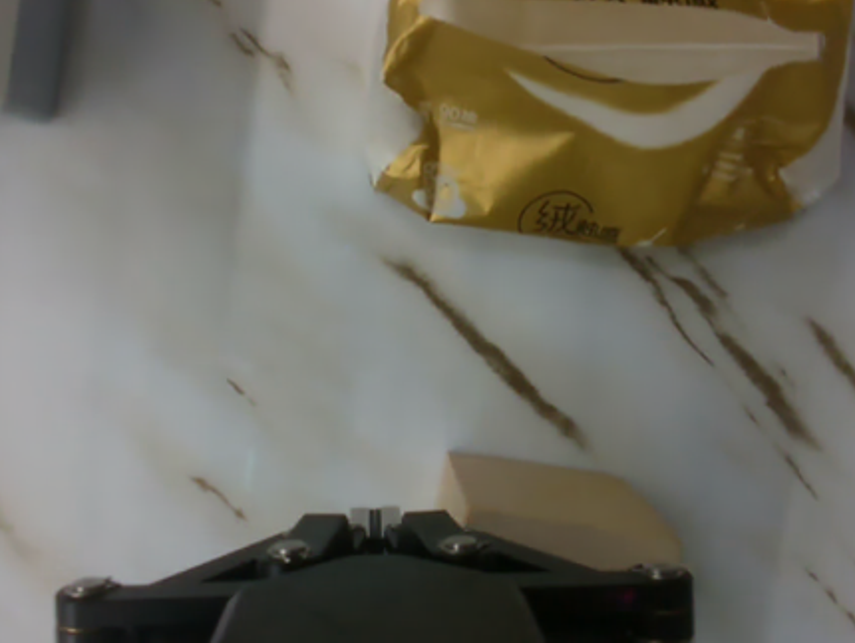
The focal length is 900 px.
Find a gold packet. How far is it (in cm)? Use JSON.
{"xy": [613, 74], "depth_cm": 23.0}
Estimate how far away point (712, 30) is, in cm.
22.5
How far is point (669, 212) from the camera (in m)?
0.259
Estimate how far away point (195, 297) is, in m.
0.293
